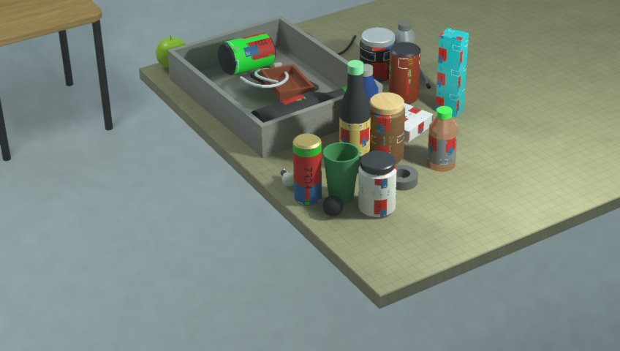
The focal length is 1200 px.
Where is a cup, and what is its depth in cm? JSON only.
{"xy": [341, 170], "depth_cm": 224.8}
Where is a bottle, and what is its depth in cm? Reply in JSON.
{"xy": [442, 141], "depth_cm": 235.2}
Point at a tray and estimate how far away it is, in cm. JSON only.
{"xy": [292, 83], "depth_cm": 260.1}
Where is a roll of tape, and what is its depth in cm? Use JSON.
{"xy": [408, 178], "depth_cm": 234.0}
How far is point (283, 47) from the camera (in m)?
2.831
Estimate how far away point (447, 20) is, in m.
2.951
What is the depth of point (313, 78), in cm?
270.8
